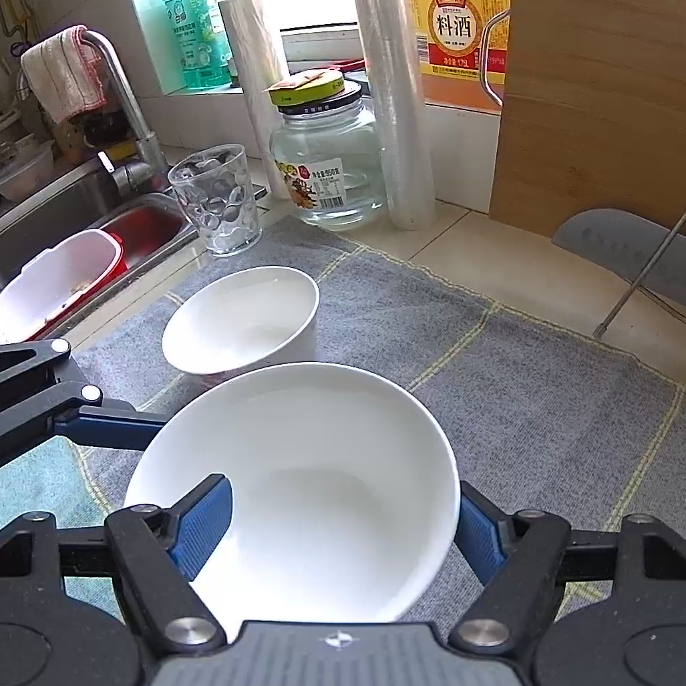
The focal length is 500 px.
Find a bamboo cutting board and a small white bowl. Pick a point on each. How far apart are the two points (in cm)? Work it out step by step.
Bamboo cutting board: at (672, 57), depth ≈ 21.0 cm
Small white bowl: at (253, 319), depth ≈ 37.5 cm
Gap in the image plane ≈ 31.6 cm
Depth gap = 37.5 - 21.0 = 16.5 cm
Distance = sqrt(gap in the image plane^2 + depth gap^2) = sqrt(31.6^2 + 16.5^2) = 35.6 cm
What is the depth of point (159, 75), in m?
0.715
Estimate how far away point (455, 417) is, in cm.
30.6
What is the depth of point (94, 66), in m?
0.540
